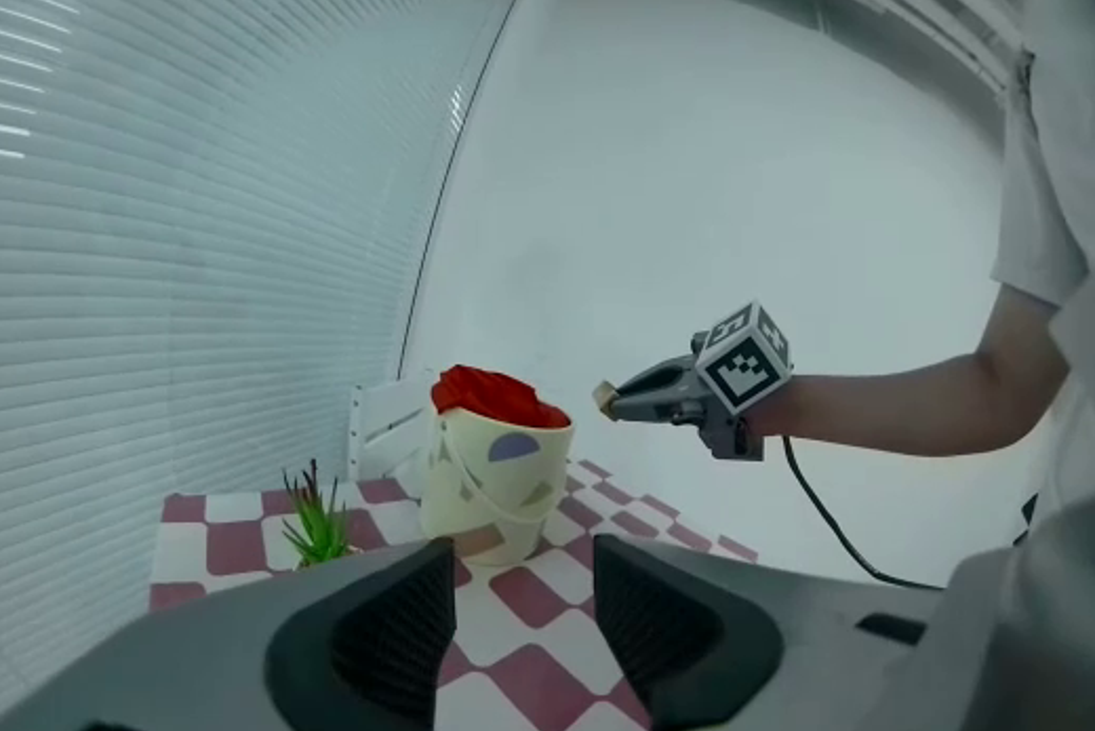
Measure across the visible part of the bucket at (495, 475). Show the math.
Actual size: about 15.9 cm
Edge pixels: (427, 480), (558, 501)
Size in pixels = sqrt((558 - 427)^2 + (501 - 480)^2) = 133 px
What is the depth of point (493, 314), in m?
1.005
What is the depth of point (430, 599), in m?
0.082
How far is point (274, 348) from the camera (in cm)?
44.1
